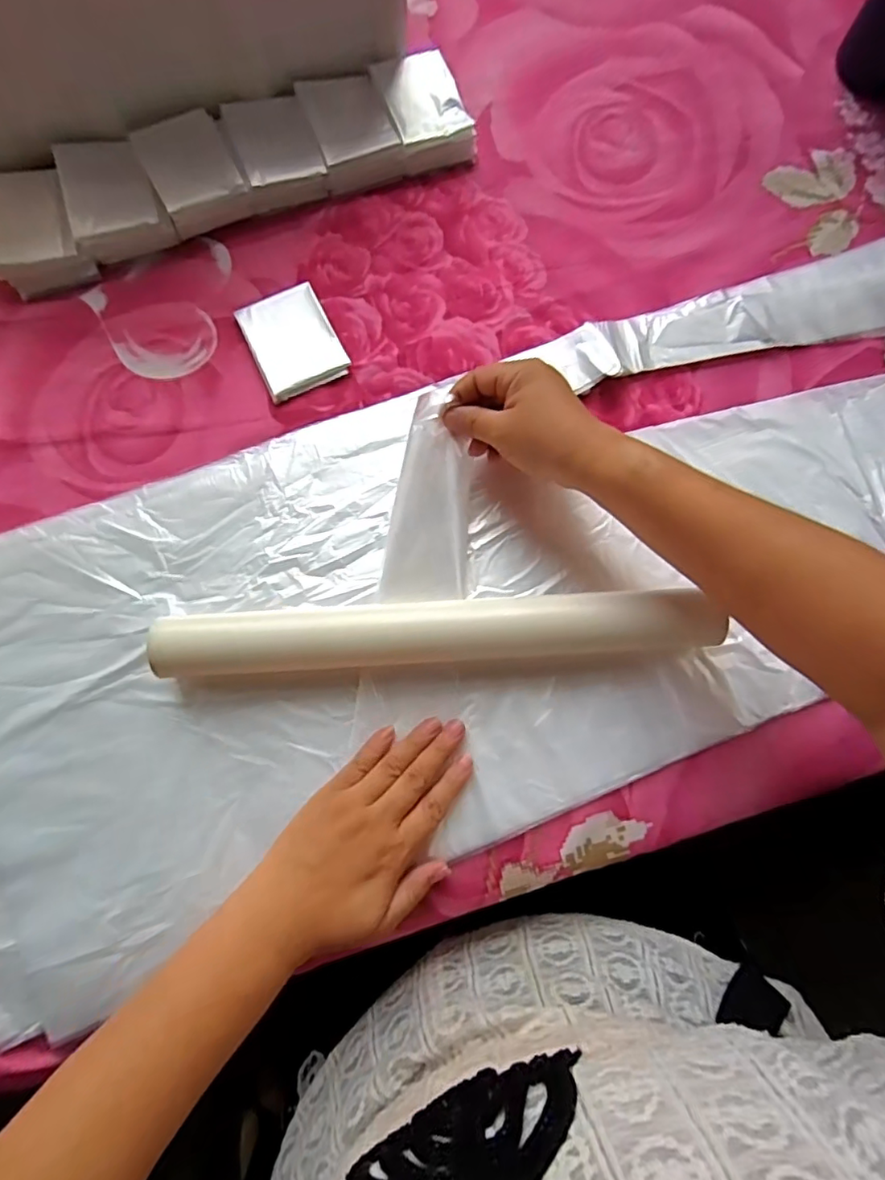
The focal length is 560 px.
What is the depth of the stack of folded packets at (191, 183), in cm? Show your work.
Opposite edges: (166, 120), (219, 227)
Physical size ~ 9.6 cm
Size in the image = sqrt((219 - 166)**2 + (227 - 120)**2) = 119 px
Depth = focal length * physical size / size in the image = 560 * 9.6 / 119 = 45.2 cm
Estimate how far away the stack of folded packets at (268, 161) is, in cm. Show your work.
Opposite edges: (253, 100), (296, 206)
Physical size ~ 9.3 cm
Size in the image = sqrt((296 - 253)**2 + (206 - 100)**2) = 114 px
Depth = focal length * physical size / size in the image = 560 * 9.3 / 114 = 45.7 cm
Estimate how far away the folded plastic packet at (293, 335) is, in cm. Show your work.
Opposite edges: (271, 295), (314, 389)
Physical size ~ 8.0 cm
Size in the image = sqrt((314 - 271)**2 + (389 - 295)**2) = 103 px
Depth = focal length * physical size / size in the image = 560 * 8.0 / 103 = 43.5 cm
